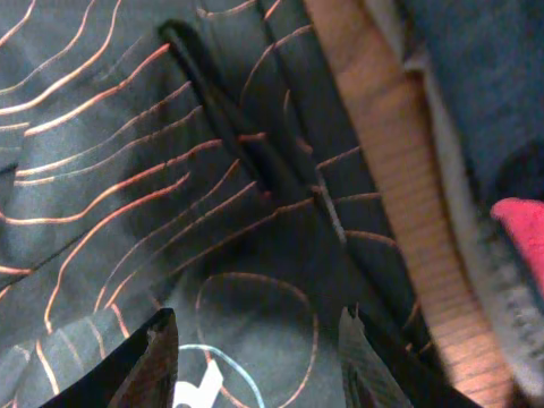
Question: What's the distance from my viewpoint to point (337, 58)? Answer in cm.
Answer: About 11.3 cm

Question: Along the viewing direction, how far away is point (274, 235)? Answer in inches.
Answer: About 4.6 in

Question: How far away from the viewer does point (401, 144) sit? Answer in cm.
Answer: About 11.3 cm

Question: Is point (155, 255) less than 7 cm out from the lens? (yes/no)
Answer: No

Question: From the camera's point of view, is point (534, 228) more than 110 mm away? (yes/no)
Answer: No

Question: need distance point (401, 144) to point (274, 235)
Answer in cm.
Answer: About 4.8 cm

